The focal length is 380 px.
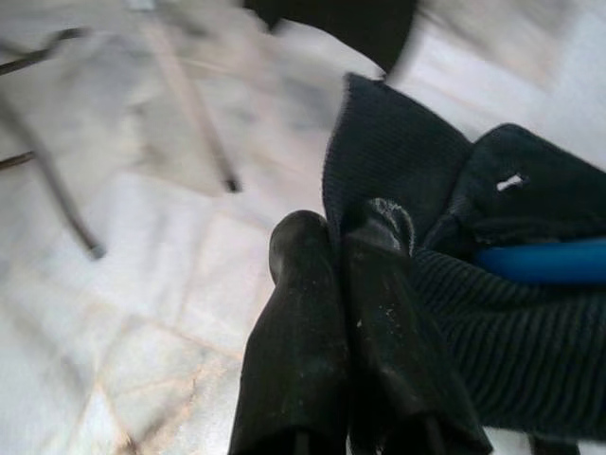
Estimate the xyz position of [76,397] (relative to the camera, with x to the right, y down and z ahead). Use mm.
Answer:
(-449, 331, 732)

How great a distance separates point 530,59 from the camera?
0.85 metres

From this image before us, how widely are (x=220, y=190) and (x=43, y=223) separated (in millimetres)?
426

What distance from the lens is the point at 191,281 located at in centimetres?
77.8

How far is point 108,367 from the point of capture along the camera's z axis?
2.435 ft

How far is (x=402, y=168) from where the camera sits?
10.6 centimetres

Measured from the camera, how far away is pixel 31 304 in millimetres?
821

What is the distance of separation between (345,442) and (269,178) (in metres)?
0.79

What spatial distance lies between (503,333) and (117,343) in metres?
0.82

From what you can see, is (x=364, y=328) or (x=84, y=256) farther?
(x=84, y=256)

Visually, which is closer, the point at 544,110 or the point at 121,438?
the point at 121,438

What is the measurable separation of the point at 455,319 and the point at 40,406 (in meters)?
0.91

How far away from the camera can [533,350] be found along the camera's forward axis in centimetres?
7.3

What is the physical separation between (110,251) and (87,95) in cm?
42.3

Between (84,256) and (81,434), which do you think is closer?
(81,434)

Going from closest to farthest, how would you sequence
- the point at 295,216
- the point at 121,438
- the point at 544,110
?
the point at 295,216, the point at 121,438, the point at 544,110

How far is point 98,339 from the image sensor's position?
0.76 m

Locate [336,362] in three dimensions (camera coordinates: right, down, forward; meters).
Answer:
(0.004, 0.019, 0.054)

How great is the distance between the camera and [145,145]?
892 millimetres

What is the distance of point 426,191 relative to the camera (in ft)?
0.37

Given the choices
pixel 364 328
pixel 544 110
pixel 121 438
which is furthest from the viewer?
pixel 544 110

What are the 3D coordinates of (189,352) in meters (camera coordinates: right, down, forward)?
(-0.226, 0.241, 0.734)

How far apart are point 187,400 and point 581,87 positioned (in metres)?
1.05
